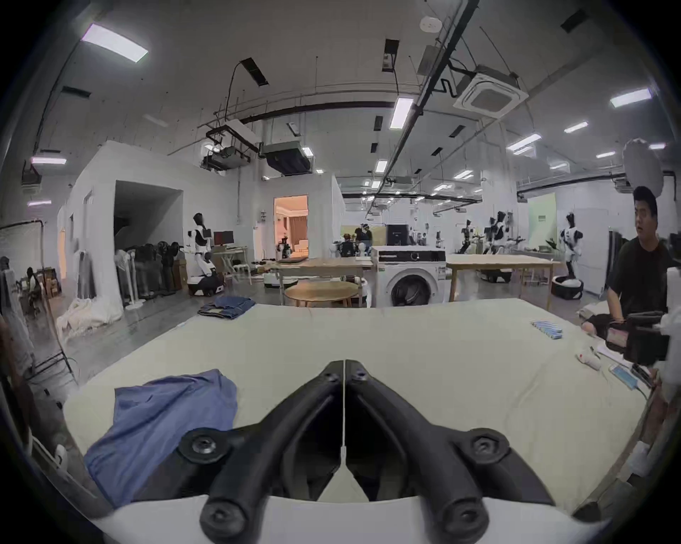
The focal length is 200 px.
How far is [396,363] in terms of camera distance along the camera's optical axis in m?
0.56

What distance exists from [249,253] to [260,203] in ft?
5.55

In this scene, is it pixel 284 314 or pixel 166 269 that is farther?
pixel 166 269

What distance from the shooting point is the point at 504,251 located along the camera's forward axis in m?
3.41

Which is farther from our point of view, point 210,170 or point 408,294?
point 210,170

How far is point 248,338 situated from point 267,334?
0.09m

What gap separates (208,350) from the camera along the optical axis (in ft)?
1.93

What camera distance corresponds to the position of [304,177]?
6.04 metres

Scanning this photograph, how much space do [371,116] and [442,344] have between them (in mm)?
7398

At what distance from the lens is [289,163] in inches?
202.65

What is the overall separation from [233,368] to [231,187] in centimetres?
655.2

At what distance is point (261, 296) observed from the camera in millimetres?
3230

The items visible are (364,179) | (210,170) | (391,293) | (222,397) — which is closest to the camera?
(222,397)

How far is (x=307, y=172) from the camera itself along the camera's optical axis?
6.01 m

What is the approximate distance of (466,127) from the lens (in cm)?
525.5

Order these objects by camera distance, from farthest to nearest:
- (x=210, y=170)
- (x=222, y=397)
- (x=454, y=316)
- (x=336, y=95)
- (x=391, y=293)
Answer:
(x=210, y=170) → (x=336, y=95) → (x=391, y=293) → (x=454, y=316) → (x=222, y=397)

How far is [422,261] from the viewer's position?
1502mm

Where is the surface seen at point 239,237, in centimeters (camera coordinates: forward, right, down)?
(572.1, -314.3, -108.6)

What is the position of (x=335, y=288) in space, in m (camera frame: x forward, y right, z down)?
(2.091, -0.057, 0.160)

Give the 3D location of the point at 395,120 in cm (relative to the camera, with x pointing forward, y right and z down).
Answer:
(328.2, 111.5, -313.2)

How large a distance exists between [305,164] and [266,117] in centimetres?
236.2

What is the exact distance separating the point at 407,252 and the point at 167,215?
213.91 inches

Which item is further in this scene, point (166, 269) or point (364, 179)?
point (364, 179)
